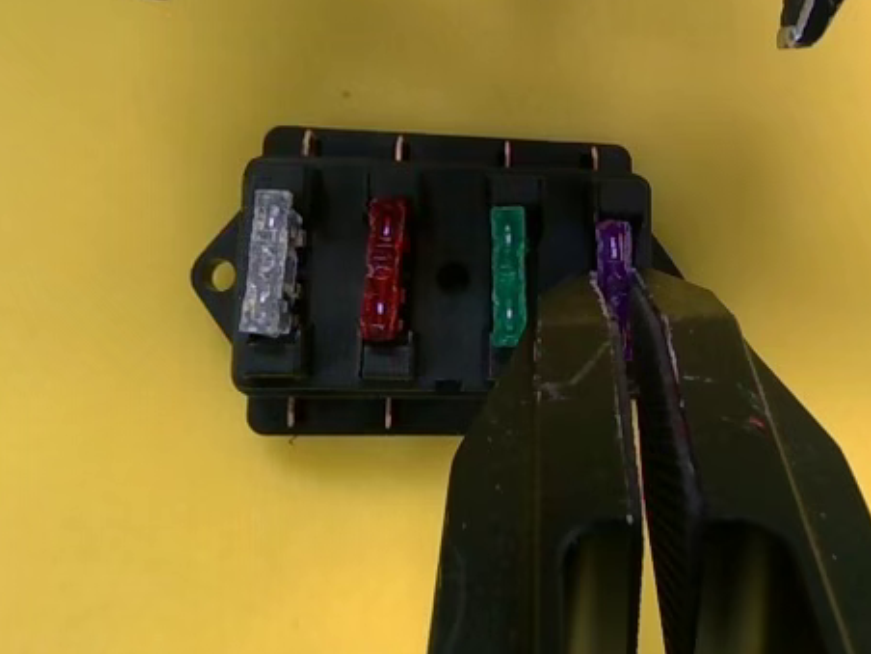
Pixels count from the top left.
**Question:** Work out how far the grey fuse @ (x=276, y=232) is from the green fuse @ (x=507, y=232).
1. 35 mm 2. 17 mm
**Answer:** 1.

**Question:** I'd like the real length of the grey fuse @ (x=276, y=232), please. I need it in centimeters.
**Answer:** 2.1 cm.

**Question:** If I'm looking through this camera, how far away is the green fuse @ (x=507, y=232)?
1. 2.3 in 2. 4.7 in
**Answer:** 2.

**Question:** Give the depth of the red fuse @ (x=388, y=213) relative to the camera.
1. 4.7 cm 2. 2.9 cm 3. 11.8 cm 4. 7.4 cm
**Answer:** 3.

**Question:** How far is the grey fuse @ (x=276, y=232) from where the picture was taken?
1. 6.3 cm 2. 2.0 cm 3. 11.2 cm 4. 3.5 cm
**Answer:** 3.

